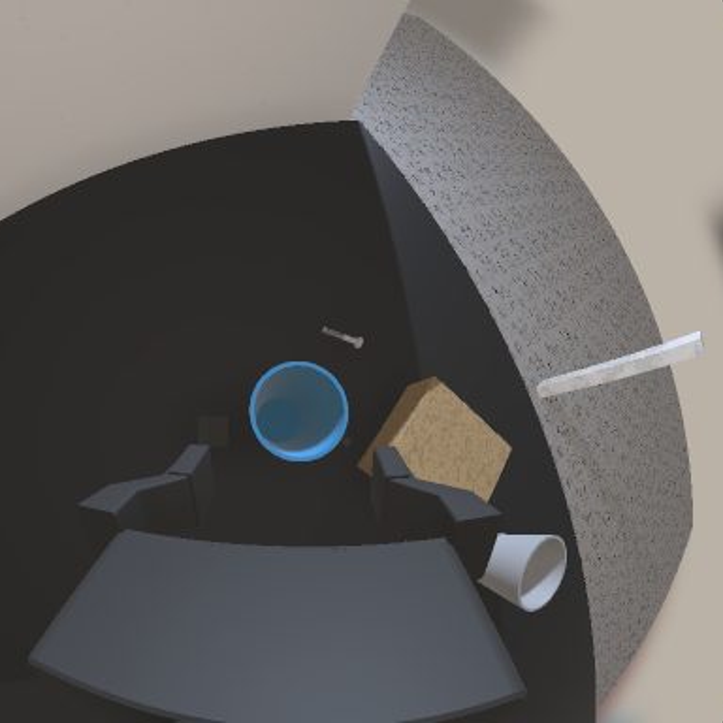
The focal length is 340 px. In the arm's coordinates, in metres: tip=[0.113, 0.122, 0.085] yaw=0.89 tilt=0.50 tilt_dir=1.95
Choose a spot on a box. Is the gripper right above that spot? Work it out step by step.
Box: at (441, 439)
Where the gripper would land: (256, 459)
Offset right in the picture ≈ 0.162 m
Offset up in the picture ≈ 0.014 m
Picture right, in the arm's axes = (cos(yaw), sin(yaw)) = (cos(0.89), sin(0.89)) = (0.629, 0.777)
Picture up, in the arm's axes = (-sin(yaw), cos(yaw)) = (-0.777, 0.629)
Move = offset right × picture right + offset up × picture up = 0.162 × (0.629, 0.777) + 0.014 × (-0.777, 0.629) = (0.091, 0.135) m
Goal = tip + move = (0.113, 0.122) + (0.091, 0.135) = (0.204, 0.257) m
Distance to move = √(0.091² + 0.135²) = 0.163 m
Lined up (within 0.02 m)? 0.163 ≥ 0.02, so no
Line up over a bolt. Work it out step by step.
Bolt: at (345, 337)
Where the gripper would land: (256, 459)
Offset right in the picture ≈ 0.086 m
Offset up in the picture ≈ 0.120 m
Picture right, in the arm's axes = (cos(yaw), sin(yaw)) = (cos(0.89), sin(0.89)) = (0.629, 0.777)
Picture up, in the arm's axes = (-sin(yaw), cos(yaw)) = (-0.777, 0.629)
Move = offset right × picture right + offset up × picture up = 0.086 × (0.629, 0.777) + 0.120 × (-0.777, 0.629) = (-0.039, 0.142) m
Goal = tip + move = (0.113, 0.122) + (-0.039, 0.142) = (0.074, 0.264) m
Distance to move = √((-0.039)² + 0.142²) = 0.147 m
Lined up to begin with (within 0.02 m)? 0.147 ≥ 0.02, so no
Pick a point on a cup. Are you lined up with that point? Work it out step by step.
Cup: at (298, 411)
Where the gripper would land: (256, 459)
Offset right in the picture ≈ 0.038 m
Offset up in the picture ≈ 0.045 m
Picture right, in the arm's axes = (cos(yaw), sin(yaw)) = (cos(0.89), sin(0.89)) = (0.629, 0.777)
Picture up, in the arm's axes = (-sin(yaw), cos(yaw)) = (-0.777, 0.629)
Move = offset right × picture right + offset up × picture up = 0.038 × (0.629, 0.777) + 0.045 × (-0.777, 0.629) = (-0.011, 0.058) m
Goal = tip + move = (0.113, 0.122) + (-0.011, 0.058) = (0.102, 0.180) m
Distance to move = √((-0.011)² + 0.058²) = 0.059 m
Lined up (within 0.02 m)? 0.059 ≥ 0.02, so no
